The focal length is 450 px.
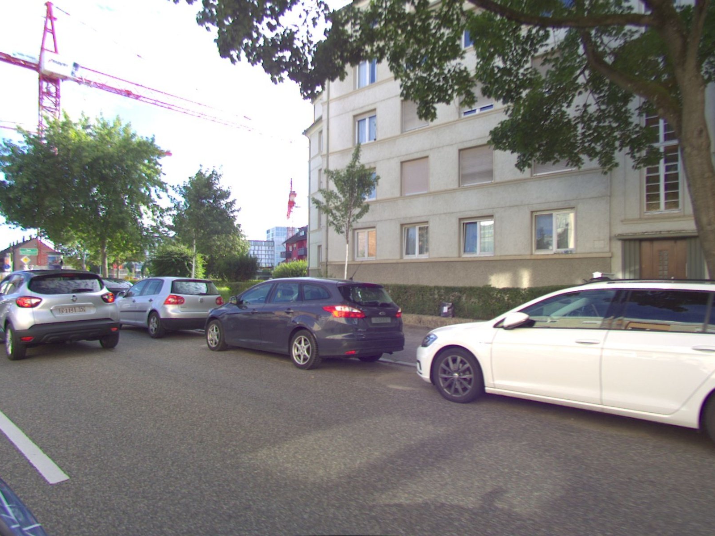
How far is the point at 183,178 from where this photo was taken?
20007 mm

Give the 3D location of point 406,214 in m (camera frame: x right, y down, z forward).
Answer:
(2.37, -2.51, 21.57)

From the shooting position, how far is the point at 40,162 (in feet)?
80.2

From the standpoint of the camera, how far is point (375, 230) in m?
22.8

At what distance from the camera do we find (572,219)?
17238mm

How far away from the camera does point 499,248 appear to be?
18.5m

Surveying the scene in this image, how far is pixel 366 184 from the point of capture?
13.4 meters

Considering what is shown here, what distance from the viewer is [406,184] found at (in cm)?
2188

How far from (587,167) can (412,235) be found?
8166mm

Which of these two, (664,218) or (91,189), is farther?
(91,189)

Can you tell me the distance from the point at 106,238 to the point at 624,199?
26341 millimetres

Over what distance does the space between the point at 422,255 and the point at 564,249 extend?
6.42m

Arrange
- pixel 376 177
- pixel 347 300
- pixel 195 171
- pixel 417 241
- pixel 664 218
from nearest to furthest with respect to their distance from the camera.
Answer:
1. pixel 347 300
2. pixel 376 177
3. pixel 664 218
4. pixel 195 171
5. pixel 417 241

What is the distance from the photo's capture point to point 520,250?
17.9 metres

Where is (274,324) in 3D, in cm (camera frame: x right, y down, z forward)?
(-140, 92, 751)

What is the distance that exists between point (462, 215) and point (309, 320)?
46.6 ft

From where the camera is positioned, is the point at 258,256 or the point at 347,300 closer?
the point at 347,300

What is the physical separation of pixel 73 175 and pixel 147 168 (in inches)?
184

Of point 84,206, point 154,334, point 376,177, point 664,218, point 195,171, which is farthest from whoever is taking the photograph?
point 84,206

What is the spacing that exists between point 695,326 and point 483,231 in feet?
52.9

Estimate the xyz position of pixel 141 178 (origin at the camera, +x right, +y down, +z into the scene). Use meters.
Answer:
(-12.95, -5.22, 26.47)

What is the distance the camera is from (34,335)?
22.1ft

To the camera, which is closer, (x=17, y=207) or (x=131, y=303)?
(x=131, y=303)
